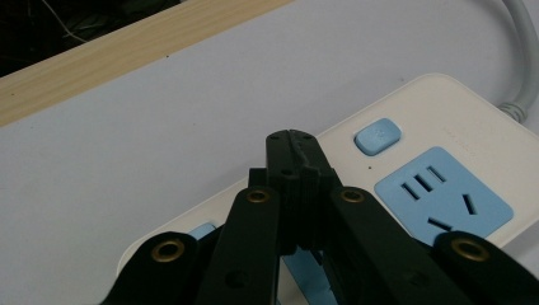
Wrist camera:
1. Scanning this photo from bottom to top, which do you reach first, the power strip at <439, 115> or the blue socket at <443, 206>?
the blue socket
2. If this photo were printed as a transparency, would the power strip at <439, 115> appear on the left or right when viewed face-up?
right
